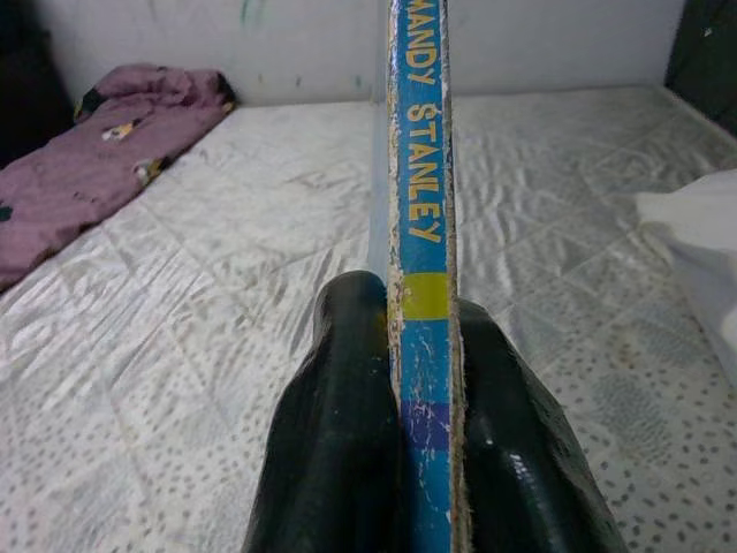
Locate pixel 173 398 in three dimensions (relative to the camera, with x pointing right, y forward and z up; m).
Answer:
(-0.231, 0.545, -0.145)

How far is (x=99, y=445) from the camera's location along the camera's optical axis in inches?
19.80

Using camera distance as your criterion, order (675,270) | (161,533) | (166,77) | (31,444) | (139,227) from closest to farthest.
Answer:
(161,533) < (31,444) < (675,270) < (139,227) < (166,77)

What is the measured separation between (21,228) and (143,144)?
0.401 meters

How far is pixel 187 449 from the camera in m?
0.486

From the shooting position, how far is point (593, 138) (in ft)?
3.329

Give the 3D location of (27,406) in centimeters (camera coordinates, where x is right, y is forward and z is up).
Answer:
(-41.3, 55.9, -15.9)

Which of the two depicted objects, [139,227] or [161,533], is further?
[139,227]

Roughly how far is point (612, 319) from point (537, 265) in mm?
134

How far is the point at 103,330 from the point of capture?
2.161ft

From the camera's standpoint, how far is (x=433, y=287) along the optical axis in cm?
6.7

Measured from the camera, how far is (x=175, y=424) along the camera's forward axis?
1.686 feet

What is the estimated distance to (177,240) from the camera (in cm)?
84.0

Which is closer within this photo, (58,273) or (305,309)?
(305,309)

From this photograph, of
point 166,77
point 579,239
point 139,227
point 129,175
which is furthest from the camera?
point 166,77

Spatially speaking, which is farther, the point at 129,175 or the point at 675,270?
the point at 129,175

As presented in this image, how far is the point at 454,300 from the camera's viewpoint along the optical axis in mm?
67

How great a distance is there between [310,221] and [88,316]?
37.9cm

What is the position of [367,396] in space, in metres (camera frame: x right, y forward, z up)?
(0.000, 0.063, -0.017)

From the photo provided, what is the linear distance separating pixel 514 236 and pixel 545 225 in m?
0.065

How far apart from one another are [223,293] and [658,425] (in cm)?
57.1

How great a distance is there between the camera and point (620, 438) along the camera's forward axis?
0.455m

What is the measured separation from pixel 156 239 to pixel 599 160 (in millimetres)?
870
